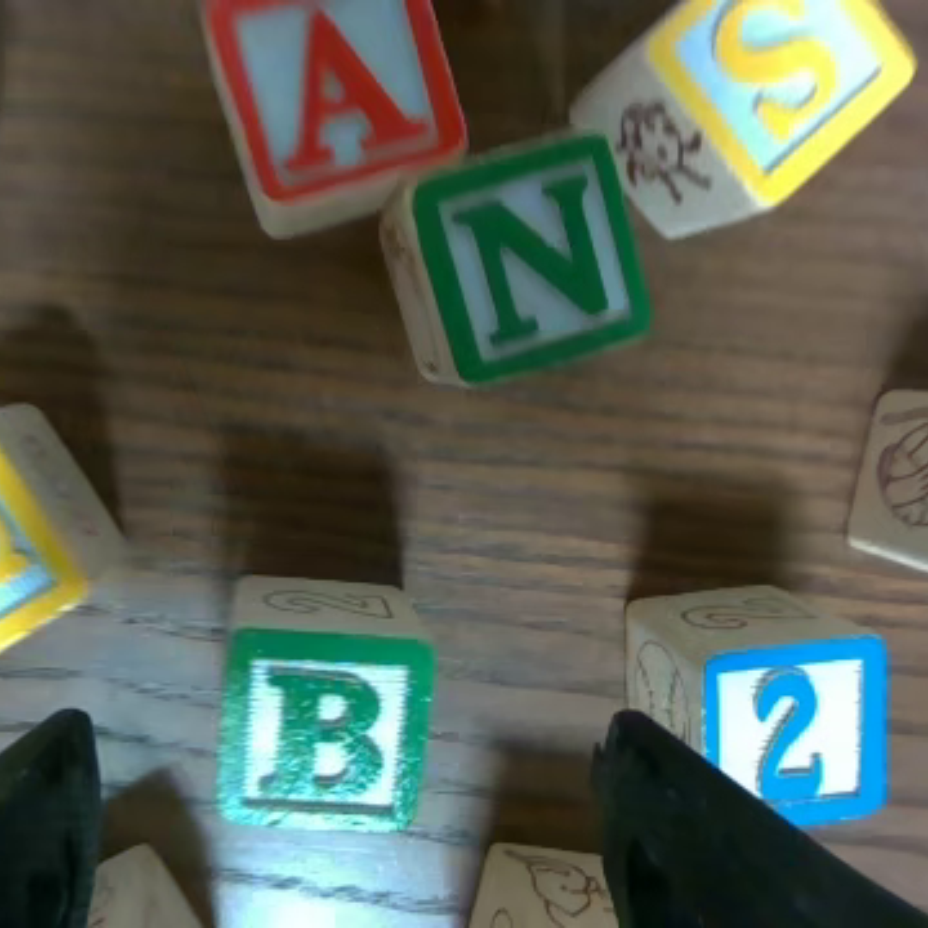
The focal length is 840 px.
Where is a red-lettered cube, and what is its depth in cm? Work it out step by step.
Pixel: (331, 65)
Opposite edges: (230, 124), (446, 65)
Size in pixels = sqrt((446 - 230)**2 + (124 - 65)**2) = 224 px
True size ~ 3.0 cm
Depth = focal length * true size / size in pixels = 840 * 3.0 / 224 = 11.2 cm
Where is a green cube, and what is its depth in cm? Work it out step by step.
Pixel: (509, 248)
Opposite edges: (486, 157), (541, 366)
Size in pixels = sqrt((541 - 486)**2 + (366 - 157)**2) = 216 px
True size ~ 3.0 cm
Depth = focal length * true size / size in pixels = 840 * 3.0 / 216 = 11.7 cm
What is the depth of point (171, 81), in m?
0.138
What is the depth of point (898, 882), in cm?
16.8
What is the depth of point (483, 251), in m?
0.115
